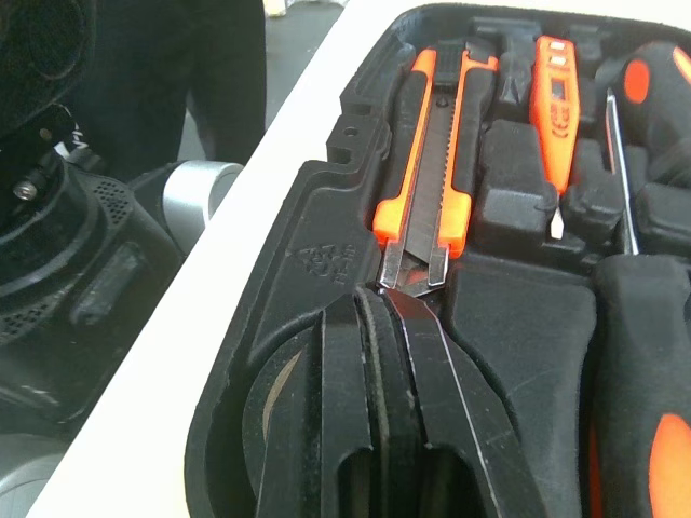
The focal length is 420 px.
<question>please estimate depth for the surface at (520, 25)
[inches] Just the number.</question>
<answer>7.7</answer>
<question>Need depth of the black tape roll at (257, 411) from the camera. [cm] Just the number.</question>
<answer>9.0</answer>
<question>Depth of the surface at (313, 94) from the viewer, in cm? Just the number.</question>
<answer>19.4</answer>
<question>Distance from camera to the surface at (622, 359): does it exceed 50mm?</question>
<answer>Yes.</answer>
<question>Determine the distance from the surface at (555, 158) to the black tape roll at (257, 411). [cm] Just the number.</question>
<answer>11.9</answer>
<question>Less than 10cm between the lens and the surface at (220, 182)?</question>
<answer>No.</answer>
